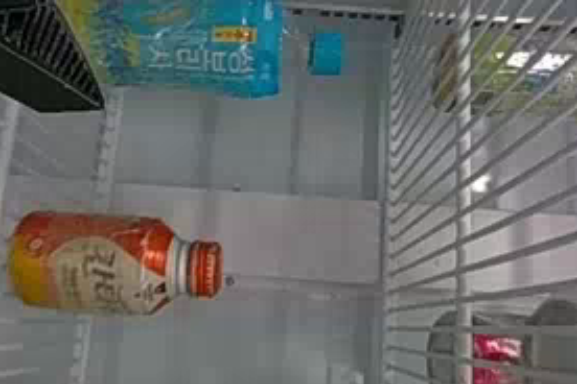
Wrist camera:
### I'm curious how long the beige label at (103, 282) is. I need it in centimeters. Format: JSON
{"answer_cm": 6.7}

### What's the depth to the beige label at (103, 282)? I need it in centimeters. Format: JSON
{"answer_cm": 28.0}

